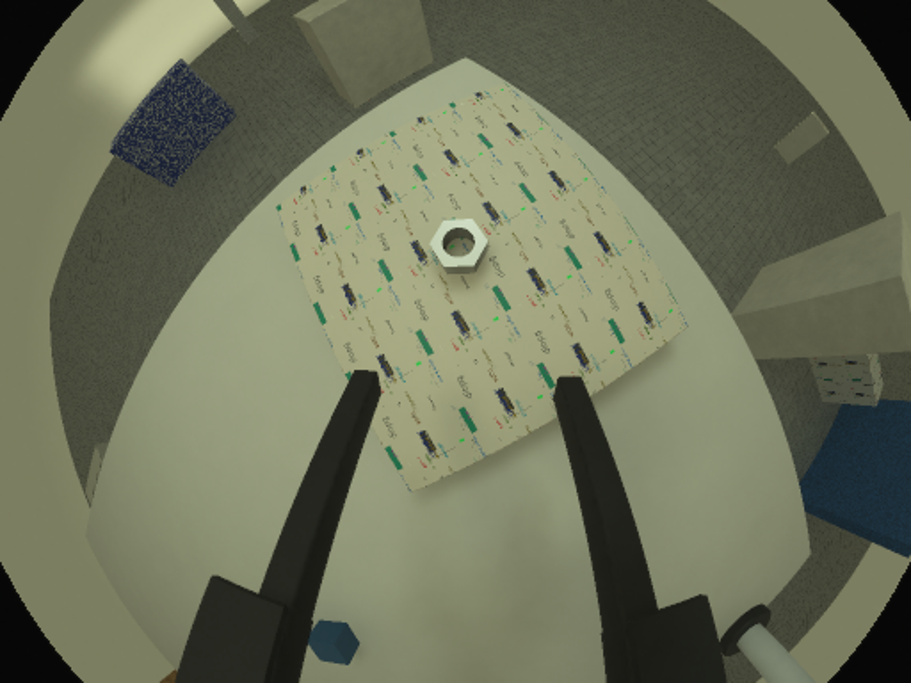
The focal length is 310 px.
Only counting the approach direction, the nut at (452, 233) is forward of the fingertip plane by twelve centimetres.
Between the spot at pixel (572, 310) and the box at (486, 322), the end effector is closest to the box at (486, 322).
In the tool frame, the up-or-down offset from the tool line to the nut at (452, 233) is three centimetres up.
